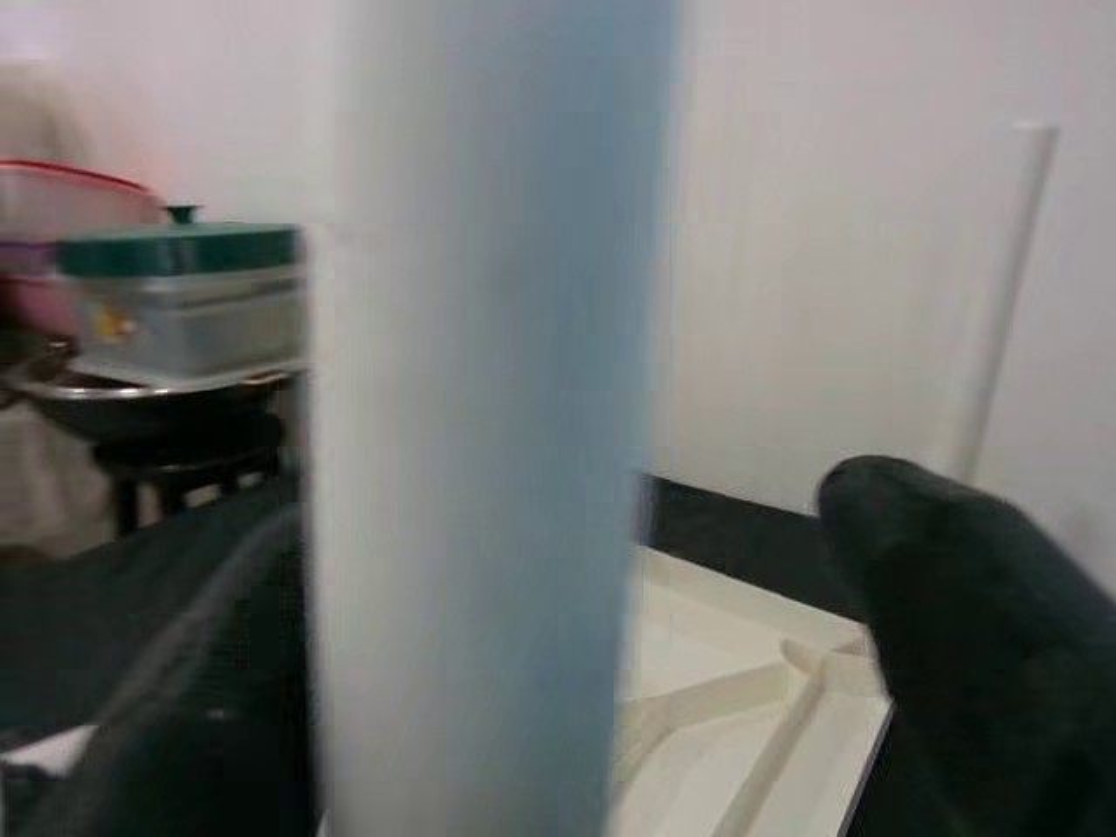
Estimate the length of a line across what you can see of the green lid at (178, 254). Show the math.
Actual size ≈ 5.8 cm
Endpoints: (177, 225), (179, 272)
Size in pixels = √((179 - 177)² + (272 - 225)²) = 47 px
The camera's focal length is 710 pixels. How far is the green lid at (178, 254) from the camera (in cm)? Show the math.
Depth = focal length × actual size / size in pixels = 710 × 5.8 / 47 = 87.6 cm
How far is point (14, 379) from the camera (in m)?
0.902
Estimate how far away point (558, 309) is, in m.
0.057
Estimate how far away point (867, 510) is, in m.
0.087
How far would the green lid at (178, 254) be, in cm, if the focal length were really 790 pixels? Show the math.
Depth = focal length × actual size / size in pixels = 790 × 5.8 / 47 = 97.5 cm
